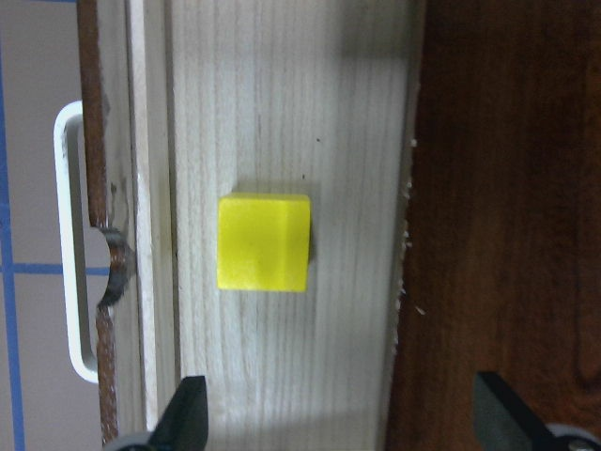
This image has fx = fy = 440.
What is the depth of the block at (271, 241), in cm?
23.4
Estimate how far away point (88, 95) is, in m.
0.197
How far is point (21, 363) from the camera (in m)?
0.416
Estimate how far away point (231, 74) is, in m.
0.265
